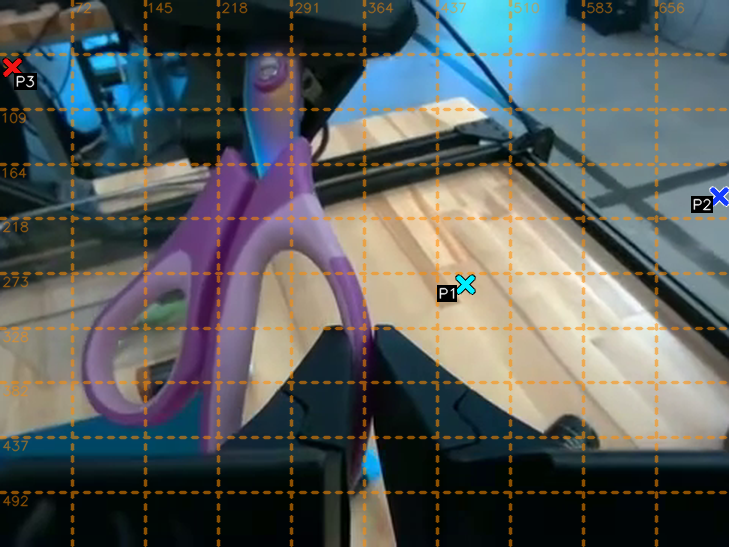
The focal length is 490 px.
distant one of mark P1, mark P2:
mark P2
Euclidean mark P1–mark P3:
1.4 meters
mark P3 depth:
1.3 meters
